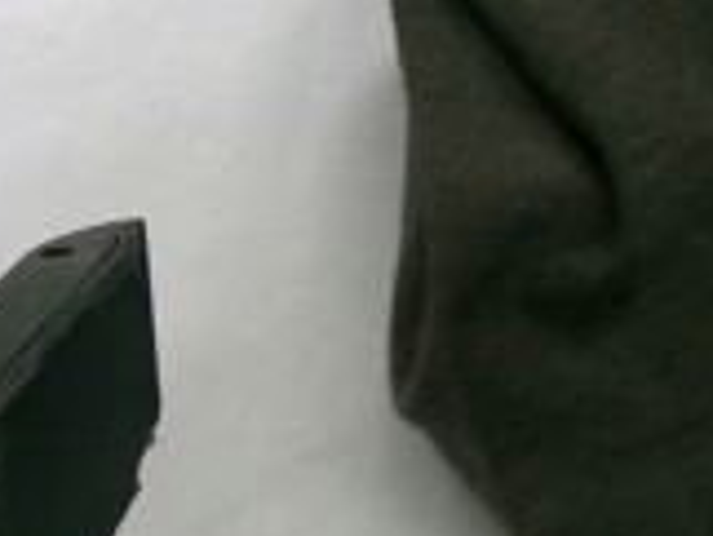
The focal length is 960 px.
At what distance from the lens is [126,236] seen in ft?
0.318

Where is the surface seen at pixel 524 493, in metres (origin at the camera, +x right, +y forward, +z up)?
(0.027, 0.151, -0.035)

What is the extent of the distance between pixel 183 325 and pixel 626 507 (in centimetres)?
8.0

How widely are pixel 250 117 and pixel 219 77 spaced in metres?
0.011

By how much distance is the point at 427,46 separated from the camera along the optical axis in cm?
16.6

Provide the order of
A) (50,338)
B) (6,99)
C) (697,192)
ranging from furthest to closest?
(6,99)
(697,192)
(50,338)

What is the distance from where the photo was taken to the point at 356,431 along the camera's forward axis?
0.167 metres

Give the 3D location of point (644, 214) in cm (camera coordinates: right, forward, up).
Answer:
(4.4, 14.3, 0.8)

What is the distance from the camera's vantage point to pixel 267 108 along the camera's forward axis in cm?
18.8

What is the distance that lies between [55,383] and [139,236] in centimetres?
2.3

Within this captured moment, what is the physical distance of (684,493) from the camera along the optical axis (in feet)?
0.481

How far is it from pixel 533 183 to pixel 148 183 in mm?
74

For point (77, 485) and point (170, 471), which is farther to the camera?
point (170, 471)

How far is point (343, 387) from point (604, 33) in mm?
76

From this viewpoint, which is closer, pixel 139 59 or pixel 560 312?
pixel 560 312

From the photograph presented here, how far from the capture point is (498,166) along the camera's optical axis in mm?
151

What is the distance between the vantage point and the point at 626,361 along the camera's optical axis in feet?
0.483

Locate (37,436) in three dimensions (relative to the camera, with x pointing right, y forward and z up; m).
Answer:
(-0.024, 0.076, -0.013)

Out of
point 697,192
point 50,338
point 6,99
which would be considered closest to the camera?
point 50,338

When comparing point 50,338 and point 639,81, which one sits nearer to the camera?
point 50,338

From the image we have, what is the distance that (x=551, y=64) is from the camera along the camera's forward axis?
0.157 meters

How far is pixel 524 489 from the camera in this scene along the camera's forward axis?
151mm

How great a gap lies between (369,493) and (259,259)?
0.152 ft
